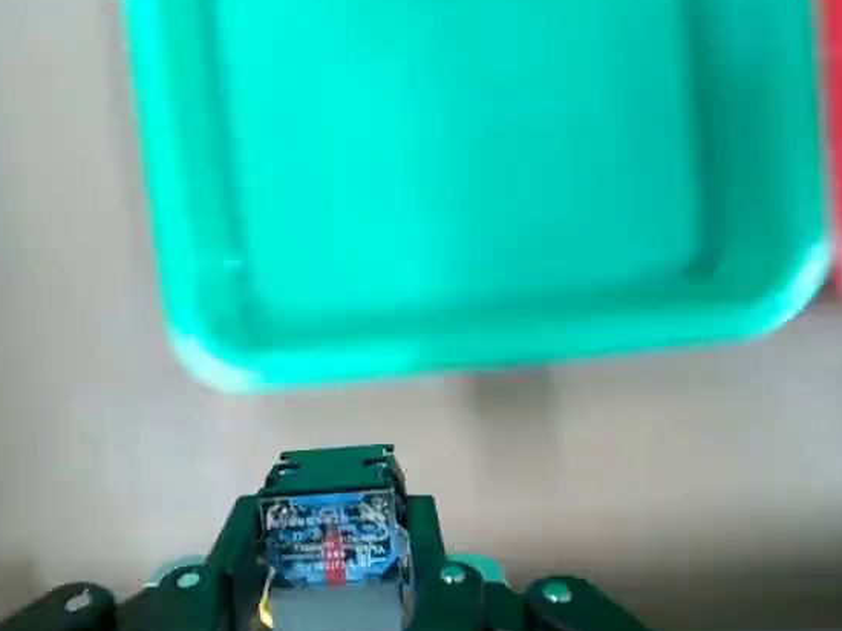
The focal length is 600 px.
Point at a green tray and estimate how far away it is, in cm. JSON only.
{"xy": [434, 155], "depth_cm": 26.3}
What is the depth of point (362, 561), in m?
0.133
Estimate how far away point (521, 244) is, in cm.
26.2
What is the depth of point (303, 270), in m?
0.271
